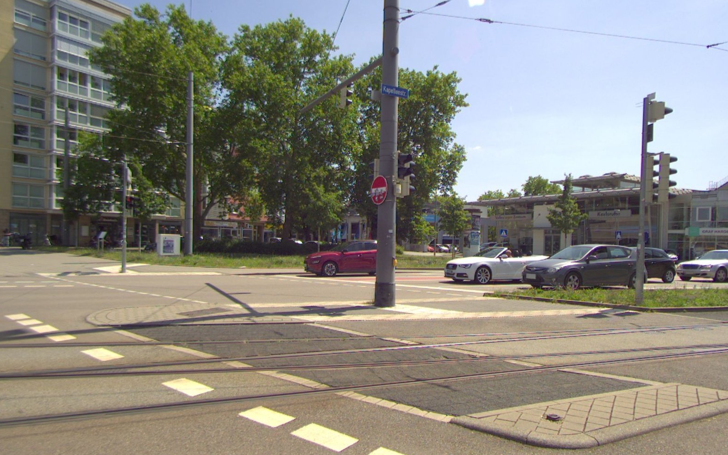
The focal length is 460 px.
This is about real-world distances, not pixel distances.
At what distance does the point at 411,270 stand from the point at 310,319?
584 inches

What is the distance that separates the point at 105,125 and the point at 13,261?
22.7 metres

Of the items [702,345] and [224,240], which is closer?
[702,345]

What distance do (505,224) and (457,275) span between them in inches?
1206

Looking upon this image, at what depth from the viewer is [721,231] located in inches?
1756

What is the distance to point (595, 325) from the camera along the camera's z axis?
802cm

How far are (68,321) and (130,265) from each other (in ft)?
47.4

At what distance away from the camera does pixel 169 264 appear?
21.3 meters

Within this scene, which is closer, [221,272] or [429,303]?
[429,303]

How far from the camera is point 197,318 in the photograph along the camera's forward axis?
7.49 metres

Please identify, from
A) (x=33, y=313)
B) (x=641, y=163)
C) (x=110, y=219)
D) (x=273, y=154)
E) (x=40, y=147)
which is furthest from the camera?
(x=110, y=219)

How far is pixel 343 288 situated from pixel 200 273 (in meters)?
8.11

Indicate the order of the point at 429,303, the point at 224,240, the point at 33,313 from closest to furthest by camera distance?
the point at 33,313 → the point at 429,303 → the point at 224,240

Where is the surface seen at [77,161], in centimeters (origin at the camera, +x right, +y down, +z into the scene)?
(-2484, -545, 4016)

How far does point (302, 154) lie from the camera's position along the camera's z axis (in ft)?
117

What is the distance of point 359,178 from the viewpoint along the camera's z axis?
43756 millimetres

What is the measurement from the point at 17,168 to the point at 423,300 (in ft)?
156

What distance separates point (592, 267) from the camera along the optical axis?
46.7 feet

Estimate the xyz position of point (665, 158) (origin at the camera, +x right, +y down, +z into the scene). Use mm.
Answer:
(6903, -1513, 10372)

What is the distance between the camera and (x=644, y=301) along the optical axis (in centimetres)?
1010

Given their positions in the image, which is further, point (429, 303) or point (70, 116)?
point (70, 116)

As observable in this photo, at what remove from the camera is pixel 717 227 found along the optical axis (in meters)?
44.9

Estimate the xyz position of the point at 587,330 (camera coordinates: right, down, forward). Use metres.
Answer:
(3.80, 1.68, 7.61)
